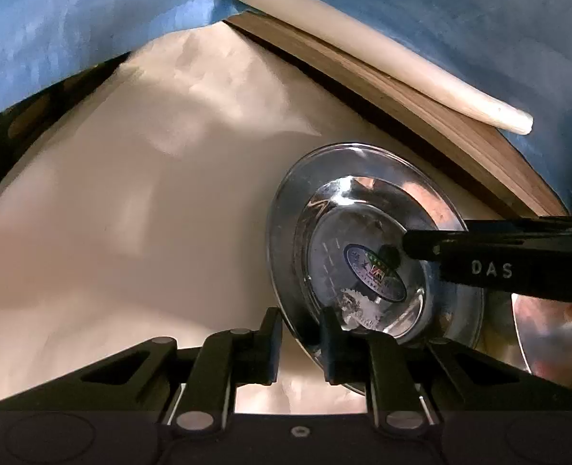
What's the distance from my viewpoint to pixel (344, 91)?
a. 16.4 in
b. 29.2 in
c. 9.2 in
c
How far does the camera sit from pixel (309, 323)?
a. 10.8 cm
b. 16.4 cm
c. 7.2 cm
b
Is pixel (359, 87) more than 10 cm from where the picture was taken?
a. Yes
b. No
a
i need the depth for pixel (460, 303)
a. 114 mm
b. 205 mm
b
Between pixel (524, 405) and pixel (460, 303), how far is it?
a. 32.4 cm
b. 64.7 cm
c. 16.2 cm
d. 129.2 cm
c
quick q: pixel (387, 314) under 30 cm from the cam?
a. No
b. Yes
b
